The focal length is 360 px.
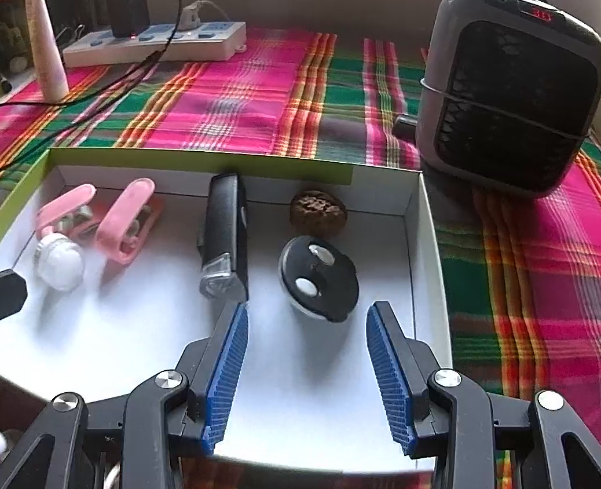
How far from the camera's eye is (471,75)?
0.171 meters

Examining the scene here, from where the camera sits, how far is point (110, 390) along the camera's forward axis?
137mm

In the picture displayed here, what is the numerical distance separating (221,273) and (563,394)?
182 millimetres

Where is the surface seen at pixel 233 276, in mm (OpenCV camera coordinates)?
(-28, 14, 150)

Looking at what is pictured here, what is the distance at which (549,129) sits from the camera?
0.169 metres

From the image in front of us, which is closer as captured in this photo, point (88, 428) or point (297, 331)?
point (88, 428)

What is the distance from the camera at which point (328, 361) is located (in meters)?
0.152

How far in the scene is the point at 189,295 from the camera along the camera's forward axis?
0.560 ft

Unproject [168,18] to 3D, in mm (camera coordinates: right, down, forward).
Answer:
(-226, -379, 485)

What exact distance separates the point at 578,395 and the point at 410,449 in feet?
0.476

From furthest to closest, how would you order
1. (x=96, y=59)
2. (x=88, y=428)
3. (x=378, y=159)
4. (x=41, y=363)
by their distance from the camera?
(x=96, y=59), (x=378, y=159), (x=41, y=363), (x=88, y=428)

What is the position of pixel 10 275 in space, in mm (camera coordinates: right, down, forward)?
(-115, 15, 107)

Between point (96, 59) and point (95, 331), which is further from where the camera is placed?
point (96, 59)

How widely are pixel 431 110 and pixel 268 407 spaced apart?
0.191 m

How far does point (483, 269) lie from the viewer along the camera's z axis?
0.611 ft

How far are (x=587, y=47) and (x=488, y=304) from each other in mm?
163

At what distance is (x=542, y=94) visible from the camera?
0.159 m

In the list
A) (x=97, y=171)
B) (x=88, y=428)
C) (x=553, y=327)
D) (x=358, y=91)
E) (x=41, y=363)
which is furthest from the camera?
(x=358, y=91)

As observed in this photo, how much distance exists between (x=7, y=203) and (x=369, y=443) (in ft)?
0.765

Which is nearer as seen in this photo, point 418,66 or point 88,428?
point 88,428

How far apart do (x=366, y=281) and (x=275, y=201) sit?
0.070 meters

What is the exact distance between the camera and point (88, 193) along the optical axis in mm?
178

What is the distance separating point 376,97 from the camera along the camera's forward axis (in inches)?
12.02
